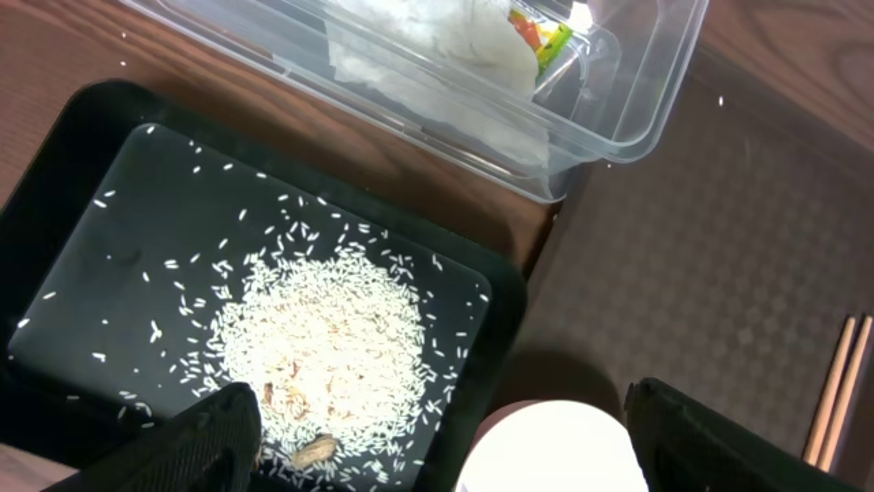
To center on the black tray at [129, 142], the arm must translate left.
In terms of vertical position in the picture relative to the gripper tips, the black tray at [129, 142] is further up.
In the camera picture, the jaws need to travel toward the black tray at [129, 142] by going up.
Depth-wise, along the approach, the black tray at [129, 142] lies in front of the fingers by 198 millimeters.
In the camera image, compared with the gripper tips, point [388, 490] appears lower.
